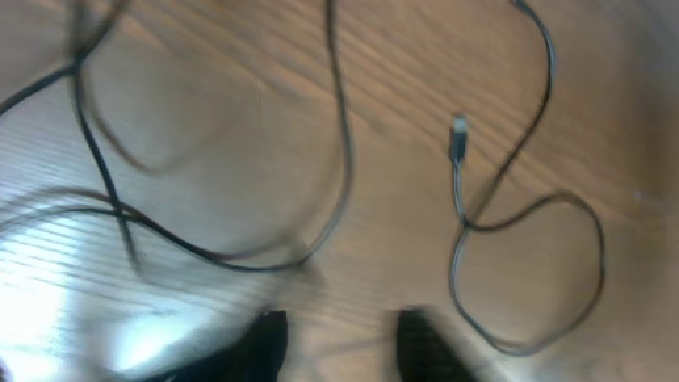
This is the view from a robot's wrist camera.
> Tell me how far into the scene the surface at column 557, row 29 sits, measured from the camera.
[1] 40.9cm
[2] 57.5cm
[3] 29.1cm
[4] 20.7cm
[1] 40.9cm
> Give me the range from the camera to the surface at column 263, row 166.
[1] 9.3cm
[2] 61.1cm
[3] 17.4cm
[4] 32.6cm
[4] 32.6cm
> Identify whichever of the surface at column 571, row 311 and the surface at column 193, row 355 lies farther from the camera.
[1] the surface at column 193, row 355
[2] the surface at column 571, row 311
[2] the surface at column 571, row 311
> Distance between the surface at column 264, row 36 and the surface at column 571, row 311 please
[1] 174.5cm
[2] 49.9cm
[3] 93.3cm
[2] 49.9cm
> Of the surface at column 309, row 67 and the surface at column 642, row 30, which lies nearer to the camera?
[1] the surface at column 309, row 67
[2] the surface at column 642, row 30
[1] the surface at column 309, row 67
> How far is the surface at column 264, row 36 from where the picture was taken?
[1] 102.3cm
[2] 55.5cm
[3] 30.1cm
[3] 30.1cm
